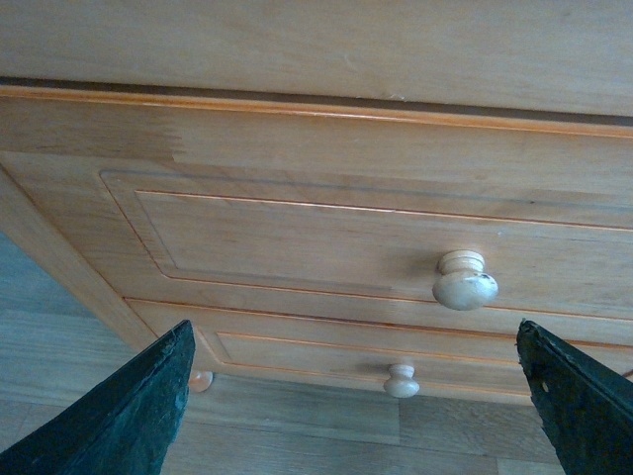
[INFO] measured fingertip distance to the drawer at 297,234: 7.0 centimeters
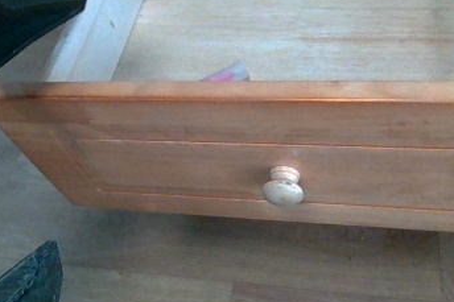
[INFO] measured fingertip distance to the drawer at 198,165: 24.4 centimeters
